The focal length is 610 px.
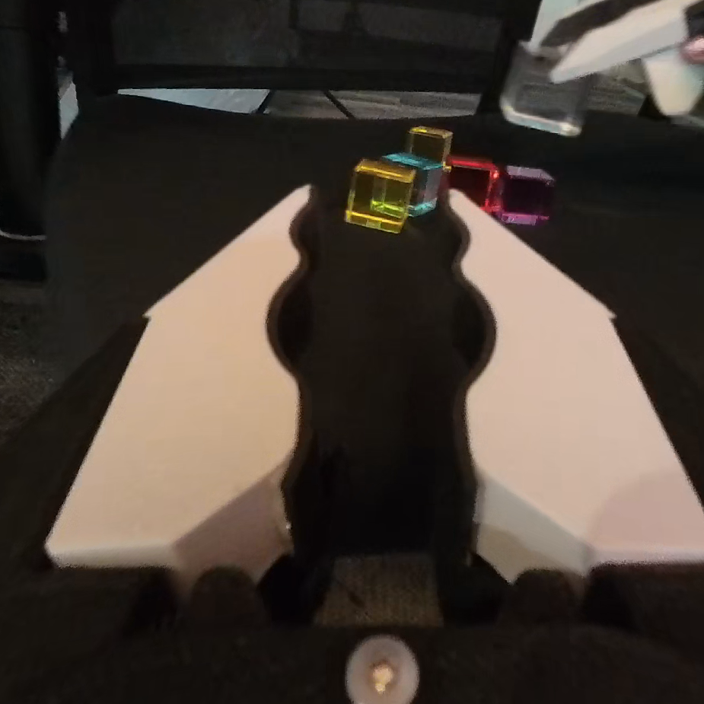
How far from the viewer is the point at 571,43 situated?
311mm

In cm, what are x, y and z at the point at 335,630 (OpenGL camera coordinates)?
(-0.1, -2.3, -5.8)

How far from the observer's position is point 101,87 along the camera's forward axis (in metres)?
0.53

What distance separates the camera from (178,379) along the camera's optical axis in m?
0.09

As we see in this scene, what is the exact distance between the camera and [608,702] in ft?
0.17

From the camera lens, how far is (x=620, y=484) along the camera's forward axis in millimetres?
72

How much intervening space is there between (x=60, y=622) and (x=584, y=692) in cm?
4.7

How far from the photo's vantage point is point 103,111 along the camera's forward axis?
0.36 metres

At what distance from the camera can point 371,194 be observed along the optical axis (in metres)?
0.27

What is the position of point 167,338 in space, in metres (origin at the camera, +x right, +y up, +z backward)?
(-0.027, 0.003, -0.093)

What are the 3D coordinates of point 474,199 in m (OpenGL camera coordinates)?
(0.065, 0.083, -0.310)

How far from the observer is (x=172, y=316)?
0.317 feet

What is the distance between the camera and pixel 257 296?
0.10 meters
